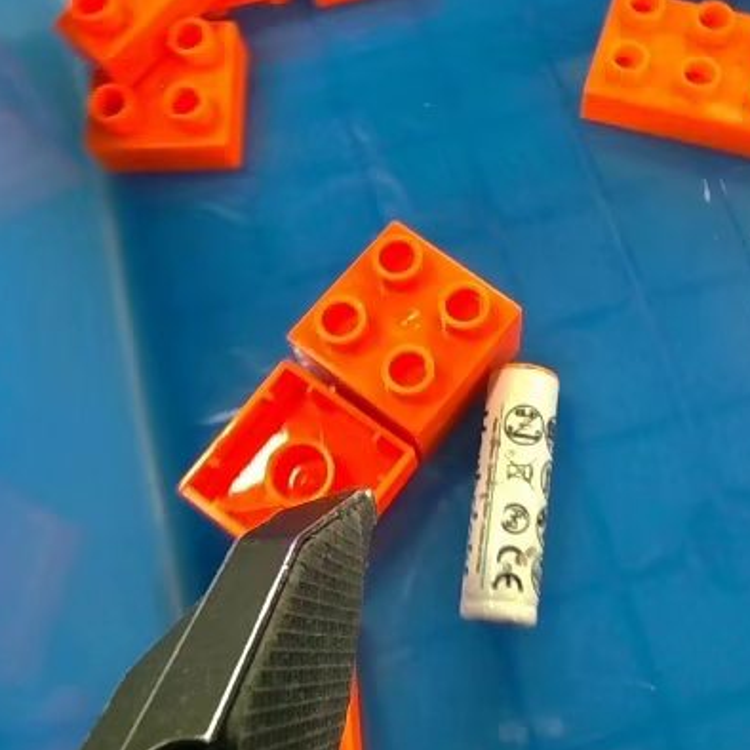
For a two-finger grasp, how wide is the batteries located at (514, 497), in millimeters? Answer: 14
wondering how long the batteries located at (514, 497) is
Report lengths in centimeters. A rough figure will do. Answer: 5
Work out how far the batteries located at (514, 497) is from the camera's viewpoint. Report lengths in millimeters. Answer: 136
